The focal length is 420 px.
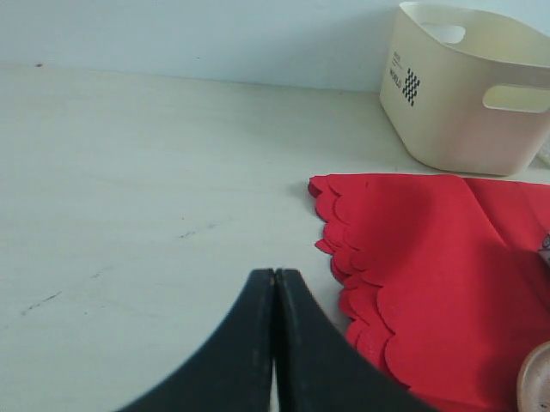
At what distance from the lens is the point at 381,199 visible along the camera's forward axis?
0.429 meters

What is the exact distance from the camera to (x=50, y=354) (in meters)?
0.274

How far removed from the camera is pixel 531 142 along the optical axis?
47.1 cm

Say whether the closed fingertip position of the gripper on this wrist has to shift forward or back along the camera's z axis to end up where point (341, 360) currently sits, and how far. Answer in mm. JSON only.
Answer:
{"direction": "back", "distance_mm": 46}

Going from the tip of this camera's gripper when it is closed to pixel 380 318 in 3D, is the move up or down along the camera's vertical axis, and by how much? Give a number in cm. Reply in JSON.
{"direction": "down", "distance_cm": 6.6}

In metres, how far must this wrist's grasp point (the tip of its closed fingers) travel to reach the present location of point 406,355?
0.213

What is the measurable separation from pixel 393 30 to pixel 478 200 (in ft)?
1.017

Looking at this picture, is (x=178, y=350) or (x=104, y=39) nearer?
(x=178, y=350)

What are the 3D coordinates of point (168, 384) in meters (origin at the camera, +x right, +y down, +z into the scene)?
(-0.016, 0.030, 0.065)

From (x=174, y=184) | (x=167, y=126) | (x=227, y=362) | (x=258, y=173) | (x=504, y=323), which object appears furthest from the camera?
(x=167, y=126)

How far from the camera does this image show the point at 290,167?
0.482 metres

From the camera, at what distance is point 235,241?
0.375 m

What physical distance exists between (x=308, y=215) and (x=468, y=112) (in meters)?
0.206

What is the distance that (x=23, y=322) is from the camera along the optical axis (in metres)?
0.290

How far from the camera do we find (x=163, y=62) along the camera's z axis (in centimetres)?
63.4

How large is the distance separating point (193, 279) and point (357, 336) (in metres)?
0.131

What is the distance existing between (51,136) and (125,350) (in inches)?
11.85

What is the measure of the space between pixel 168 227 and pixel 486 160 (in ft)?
1.187

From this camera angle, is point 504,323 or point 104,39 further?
point 104,39

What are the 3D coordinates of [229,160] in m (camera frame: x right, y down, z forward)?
(-0.050, -0.030, 0.480)

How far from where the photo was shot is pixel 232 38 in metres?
0.619

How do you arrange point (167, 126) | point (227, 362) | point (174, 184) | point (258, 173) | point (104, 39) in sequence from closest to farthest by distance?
point (227, 362) < point (174, 184) < point (258, 173) < point (167, 126) < point (104, 39)

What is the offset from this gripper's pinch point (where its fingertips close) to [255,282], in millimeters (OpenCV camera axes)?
(-6, -8, -15)

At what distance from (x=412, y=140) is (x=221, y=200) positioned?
0.258 metres

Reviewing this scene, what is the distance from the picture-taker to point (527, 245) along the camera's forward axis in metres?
0.399

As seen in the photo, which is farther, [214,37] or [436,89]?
[214,37]

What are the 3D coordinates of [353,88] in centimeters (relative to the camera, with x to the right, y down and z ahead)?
(12.9, -15.8, 68.0)
